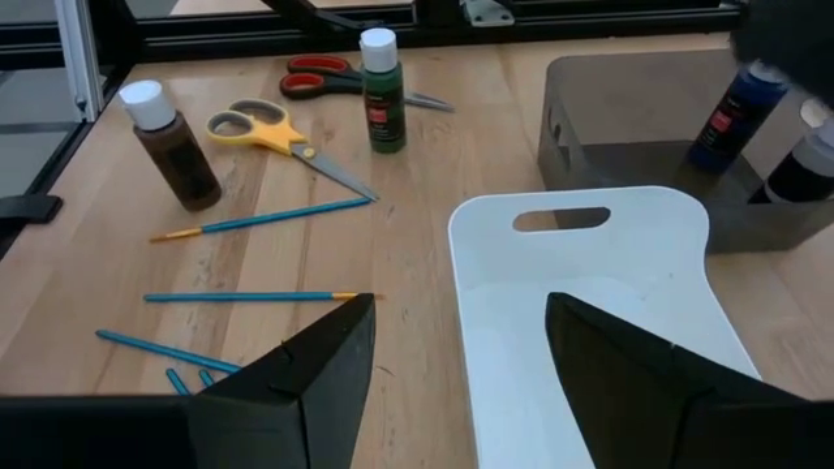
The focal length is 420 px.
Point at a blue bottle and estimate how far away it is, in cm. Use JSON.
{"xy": [734, 116], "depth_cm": 31.6}
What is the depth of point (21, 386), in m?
0.252
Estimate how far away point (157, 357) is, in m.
0.262
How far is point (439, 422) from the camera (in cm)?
23.6
